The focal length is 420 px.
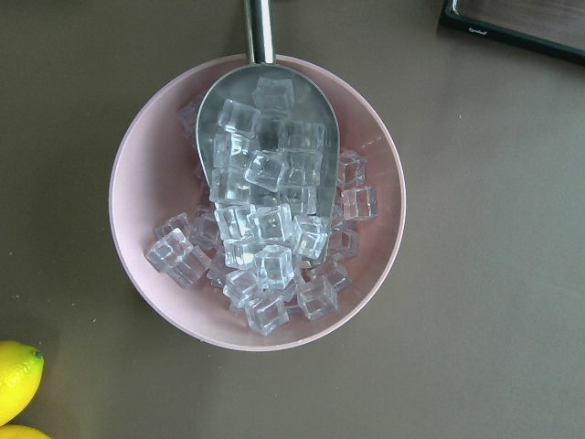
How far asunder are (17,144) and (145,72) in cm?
13.4

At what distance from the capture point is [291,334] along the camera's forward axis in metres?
0.295

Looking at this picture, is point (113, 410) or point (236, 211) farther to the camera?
point (113, 410)

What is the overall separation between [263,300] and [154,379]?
156 mm

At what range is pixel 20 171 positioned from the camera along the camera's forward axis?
0.384m

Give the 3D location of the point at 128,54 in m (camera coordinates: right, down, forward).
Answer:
(-0.149, -0.148, 0.382)

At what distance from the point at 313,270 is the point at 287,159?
8.8 centimetres

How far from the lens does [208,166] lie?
29.8 centimetres

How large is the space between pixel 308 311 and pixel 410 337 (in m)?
0.127

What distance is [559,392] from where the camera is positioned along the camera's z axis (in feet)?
1.242

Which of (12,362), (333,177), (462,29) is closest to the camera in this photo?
(333,177)

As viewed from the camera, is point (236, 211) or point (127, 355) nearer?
point (236, 211)

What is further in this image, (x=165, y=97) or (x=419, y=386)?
(x=419, y=386)

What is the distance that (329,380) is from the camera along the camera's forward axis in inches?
14.98

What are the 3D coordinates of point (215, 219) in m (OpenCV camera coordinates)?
(-0.060, 0.001, 0.324)

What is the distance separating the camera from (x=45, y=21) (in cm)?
38.3

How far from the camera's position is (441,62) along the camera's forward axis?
0.378 metres

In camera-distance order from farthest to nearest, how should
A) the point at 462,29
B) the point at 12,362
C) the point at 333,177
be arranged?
the point at 462,29
the point at 12,362
the point at 333,177

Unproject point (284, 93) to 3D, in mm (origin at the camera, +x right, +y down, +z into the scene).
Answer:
(-6, -84, 286)

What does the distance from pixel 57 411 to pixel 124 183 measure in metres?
0.240

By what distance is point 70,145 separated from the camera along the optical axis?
38.3 centimetres

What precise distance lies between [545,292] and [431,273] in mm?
103

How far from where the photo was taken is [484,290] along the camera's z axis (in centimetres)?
37.9
